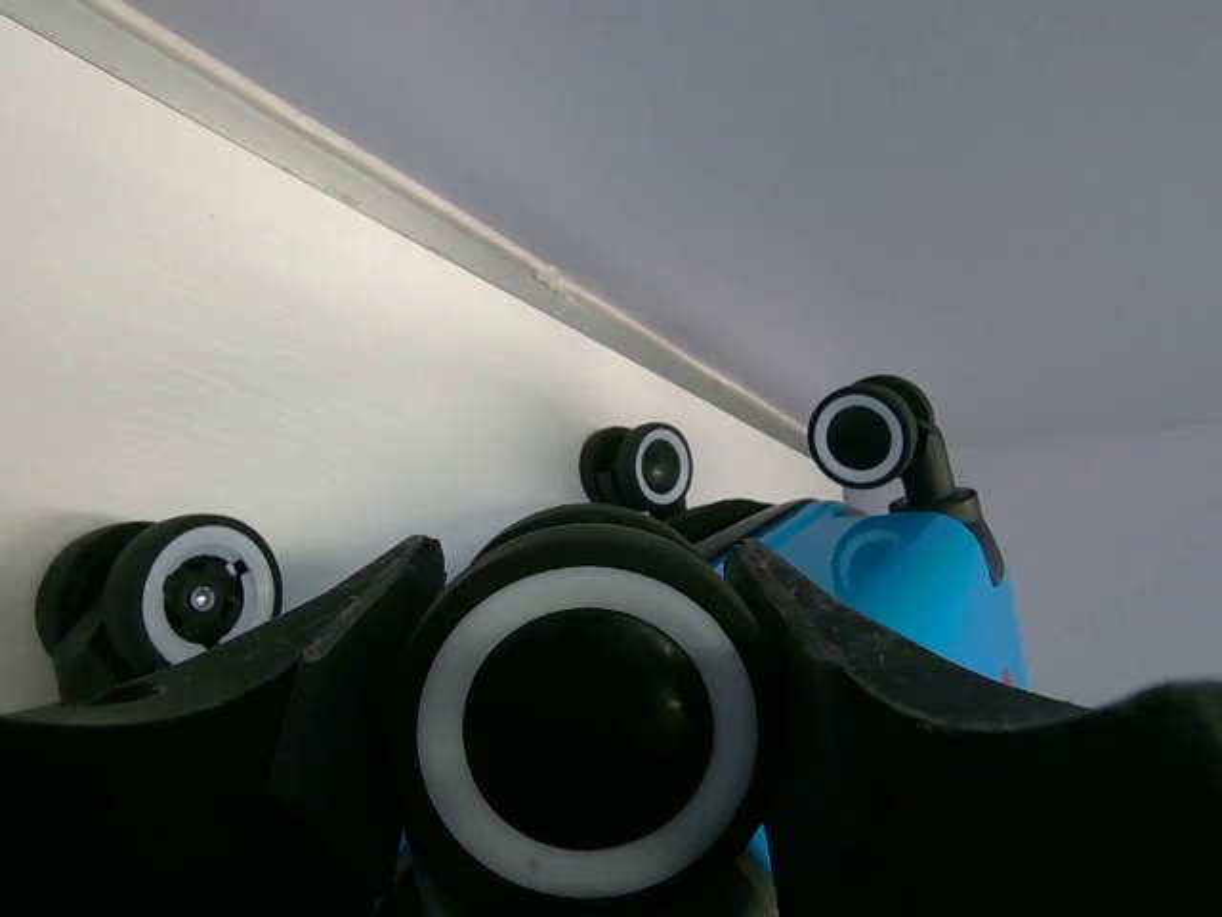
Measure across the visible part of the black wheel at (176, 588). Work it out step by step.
Real size ~ 5.3 cm
Opposite edges: (105, 622), (267, 546)
Apparent size = sqrt((267 - 105)**2 + (622 - 546)**2) = 179 px
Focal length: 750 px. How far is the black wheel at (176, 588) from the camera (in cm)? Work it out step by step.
Depth = focal length * real size / apparent size = 750 * 5.3 / 179 = 22.2 cm
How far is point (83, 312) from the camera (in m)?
0.249
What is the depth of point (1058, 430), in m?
0.766
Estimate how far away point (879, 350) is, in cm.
59.6
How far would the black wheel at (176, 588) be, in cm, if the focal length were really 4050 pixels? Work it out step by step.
Depth = focal length * real size / apparent size = 4050 * 5.3 / 179 = 119.9 cm
